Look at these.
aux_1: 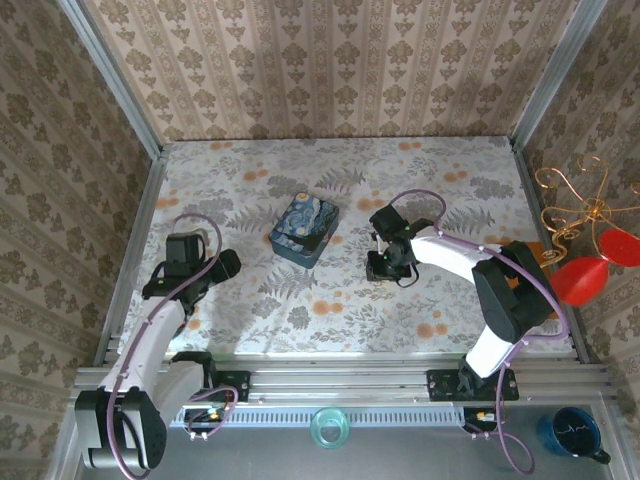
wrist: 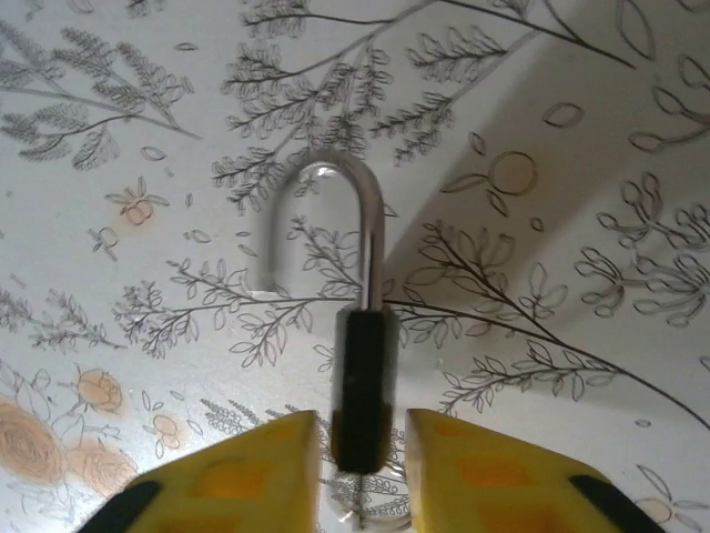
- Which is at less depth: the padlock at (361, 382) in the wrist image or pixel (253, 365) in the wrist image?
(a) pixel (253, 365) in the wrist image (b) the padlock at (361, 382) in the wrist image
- (b) the padlock at (361, 382) in the wrist image
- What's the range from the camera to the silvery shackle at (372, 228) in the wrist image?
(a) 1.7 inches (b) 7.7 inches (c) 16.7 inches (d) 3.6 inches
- (d) 3.6 inches
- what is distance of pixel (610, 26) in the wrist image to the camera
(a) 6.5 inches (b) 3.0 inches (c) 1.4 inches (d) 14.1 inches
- (b) 3.0 inches
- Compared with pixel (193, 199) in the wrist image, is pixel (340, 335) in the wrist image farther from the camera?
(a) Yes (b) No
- (b) No
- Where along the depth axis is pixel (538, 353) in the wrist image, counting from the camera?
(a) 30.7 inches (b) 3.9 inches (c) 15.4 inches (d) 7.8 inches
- (b) 3.9 inches
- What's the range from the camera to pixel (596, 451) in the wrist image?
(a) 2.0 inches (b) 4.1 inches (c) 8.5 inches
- (b) 4.1 inches
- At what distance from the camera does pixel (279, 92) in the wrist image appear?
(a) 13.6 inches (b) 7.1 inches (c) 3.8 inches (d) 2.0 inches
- (c) 3.8 inches
